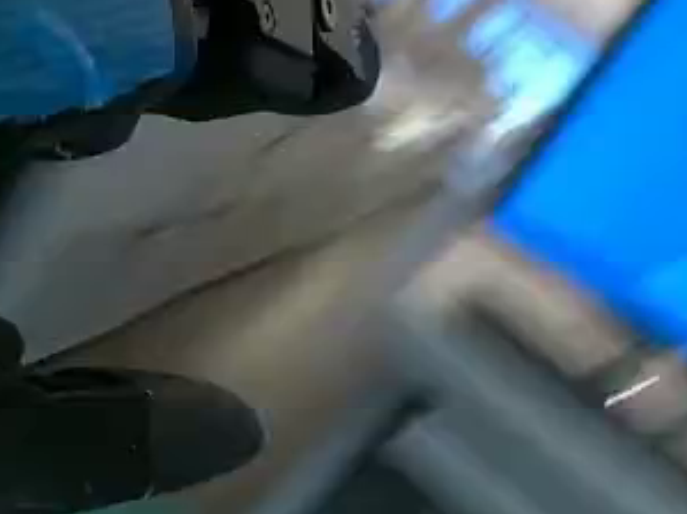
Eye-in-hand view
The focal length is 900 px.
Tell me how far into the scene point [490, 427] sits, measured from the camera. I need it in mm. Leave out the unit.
1031
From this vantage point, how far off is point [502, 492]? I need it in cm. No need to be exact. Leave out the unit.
103
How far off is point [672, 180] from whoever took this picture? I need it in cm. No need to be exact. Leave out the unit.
109
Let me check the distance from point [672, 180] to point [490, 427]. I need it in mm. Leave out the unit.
347
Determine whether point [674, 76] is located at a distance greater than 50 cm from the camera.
Yes.
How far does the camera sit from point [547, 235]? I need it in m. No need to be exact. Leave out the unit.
1.12
